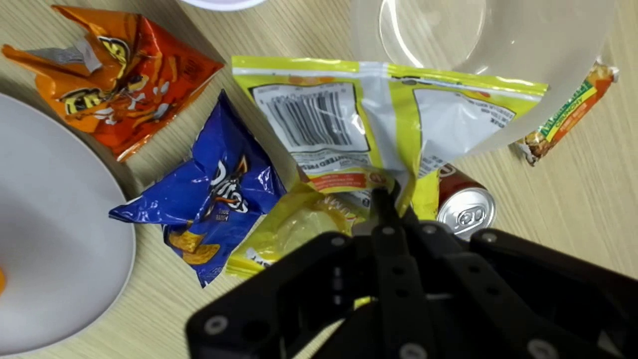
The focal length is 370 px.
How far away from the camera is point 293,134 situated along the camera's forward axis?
145 millimetres

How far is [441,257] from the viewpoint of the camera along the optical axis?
0.106 m

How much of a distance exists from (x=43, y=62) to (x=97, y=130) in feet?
0.179

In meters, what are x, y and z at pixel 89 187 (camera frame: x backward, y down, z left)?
(-0.319, 0.007, 0.202)

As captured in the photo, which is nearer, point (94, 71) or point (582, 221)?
point (94, 71)

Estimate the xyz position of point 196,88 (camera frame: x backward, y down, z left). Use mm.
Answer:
(-293, -73, 100)

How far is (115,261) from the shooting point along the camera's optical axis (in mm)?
349

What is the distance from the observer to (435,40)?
1.093 feet

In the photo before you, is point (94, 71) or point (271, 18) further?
point (271, 18)

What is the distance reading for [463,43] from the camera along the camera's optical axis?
340 millimetres

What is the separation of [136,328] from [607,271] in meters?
0.426

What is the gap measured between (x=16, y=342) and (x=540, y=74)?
0.561 metres

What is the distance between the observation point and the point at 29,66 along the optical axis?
0.806 ft

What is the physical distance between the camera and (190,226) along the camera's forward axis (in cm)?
30.6

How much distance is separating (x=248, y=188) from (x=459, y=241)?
21.1cm

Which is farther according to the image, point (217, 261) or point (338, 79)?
point (217, 261)

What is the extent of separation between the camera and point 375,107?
131 millimetres
